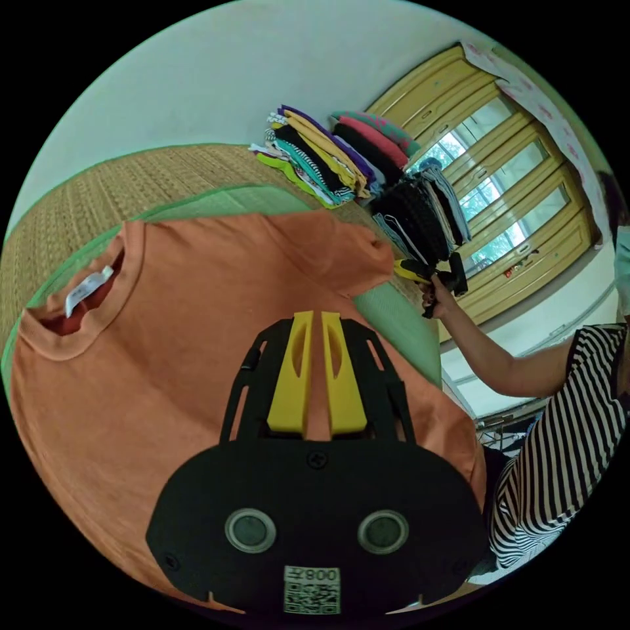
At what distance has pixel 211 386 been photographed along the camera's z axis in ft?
0.517

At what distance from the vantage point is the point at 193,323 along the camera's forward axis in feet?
0.567

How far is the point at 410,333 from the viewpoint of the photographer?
17.33 inches

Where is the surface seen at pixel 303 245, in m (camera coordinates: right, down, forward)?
(-0.022, -0.129, 0.303)

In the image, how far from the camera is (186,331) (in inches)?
6.45

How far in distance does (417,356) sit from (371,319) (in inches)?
6.69

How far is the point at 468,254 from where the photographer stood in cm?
96.5

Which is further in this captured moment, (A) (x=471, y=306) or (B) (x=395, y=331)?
(A) (x=471, y=306)

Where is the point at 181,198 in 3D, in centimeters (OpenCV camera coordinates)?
(-22.9, -20.7, 22.3)

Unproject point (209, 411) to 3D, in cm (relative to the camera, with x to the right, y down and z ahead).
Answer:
(-10.1, 8.5, 14.5)

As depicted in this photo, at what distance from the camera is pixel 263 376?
0.080 m

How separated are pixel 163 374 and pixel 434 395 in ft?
1.593

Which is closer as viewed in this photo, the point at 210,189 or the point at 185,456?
the point at 185,456

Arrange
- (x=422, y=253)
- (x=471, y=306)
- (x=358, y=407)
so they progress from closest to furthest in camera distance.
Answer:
(x=358, y=407) → (x=422, y=253) → (x=471, y=306)

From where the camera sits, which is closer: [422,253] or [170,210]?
[170,210]

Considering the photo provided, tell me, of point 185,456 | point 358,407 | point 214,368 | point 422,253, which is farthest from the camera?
point 422,253

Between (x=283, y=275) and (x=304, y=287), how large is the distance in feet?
0.118

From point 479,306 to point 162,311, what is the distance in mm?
1773

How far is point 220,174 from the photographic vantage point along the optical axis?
0.306m

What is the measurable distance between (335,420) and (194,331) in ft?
0.569

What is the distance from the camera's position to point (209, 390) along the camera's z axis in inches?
6.07

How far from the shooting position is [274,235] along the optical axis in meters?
0.276

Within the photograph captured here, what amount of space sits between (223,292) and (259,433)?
190 mm
